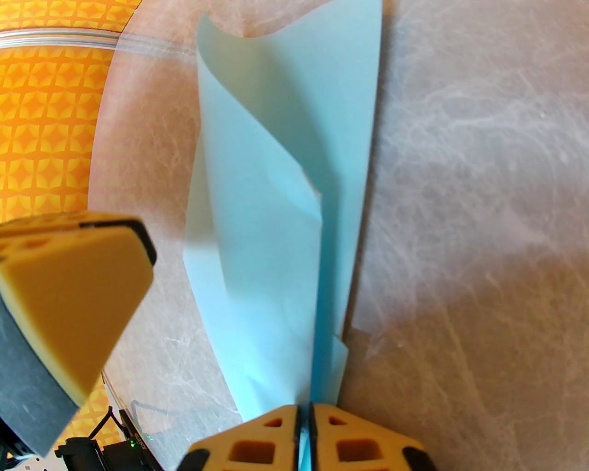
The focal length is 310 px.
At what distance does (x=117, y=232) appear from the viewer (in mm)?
63

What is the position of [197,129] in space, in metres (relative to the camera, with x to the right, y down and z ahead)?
(-0.050, -0.062, 0.141)

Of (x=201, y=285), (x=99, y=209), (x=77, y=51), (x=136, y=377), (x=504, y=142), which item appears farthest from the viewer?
(x=77, y=51)

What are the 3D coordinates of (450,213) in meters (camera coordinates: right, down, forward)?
(0.034, -0.009, 0.062)

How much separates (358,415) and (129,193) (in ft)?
0.802

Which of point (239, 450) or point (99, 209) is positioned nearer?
point (239, 450)

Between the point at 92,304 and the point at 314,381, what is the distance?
0.217 ft

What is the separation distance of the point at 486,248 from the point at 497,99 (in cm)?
3.4

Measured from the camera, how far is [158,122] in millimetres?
184

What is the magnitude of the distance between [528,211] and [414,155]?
1.20 inches

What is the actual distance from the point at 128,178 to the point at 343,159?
0.232m

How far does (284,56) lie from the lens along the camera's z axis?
8.8 cm

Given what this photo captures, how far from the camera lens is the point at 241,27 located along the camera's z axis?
11.5cm

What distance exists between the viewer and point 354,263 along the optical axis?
0.081 m

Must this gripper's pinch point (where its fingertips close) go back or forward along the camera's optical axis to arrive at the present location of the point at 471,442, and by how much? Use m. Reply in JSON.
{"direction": "back", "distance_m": 0.033}

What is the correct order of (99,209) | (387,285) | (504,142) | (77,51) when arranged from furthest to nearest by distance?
(77,51) → (99,209) → (387,285) → (504,142)

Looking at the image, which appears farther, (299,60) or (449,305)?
(299,60)

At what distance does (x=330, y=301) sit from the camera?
0.083 m

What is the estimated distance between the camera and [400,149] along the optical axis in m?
0.070

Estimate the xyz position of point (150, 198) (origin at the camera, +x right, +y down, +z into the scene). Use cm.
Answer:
(-10.0, -3.6, 19.0)

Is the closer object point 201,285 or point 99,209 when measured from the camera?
point 201,285

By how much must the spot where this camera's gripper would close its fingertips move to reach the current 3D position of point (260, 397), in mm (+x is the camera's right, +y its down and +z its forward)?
(-17, 7, 20)

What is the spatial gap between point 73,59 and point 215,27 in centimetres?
61.1

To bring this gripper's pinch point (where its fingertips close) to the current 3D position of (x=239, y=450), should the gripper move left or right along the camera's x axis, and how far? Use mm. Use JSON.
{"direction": "left", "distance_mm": 17}

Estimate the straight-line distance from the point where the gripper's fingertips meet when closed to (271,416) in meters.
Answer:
0.016

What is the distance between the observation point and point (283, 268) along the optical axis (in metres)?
0.092

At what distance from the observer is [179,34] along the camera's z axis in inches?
6.72
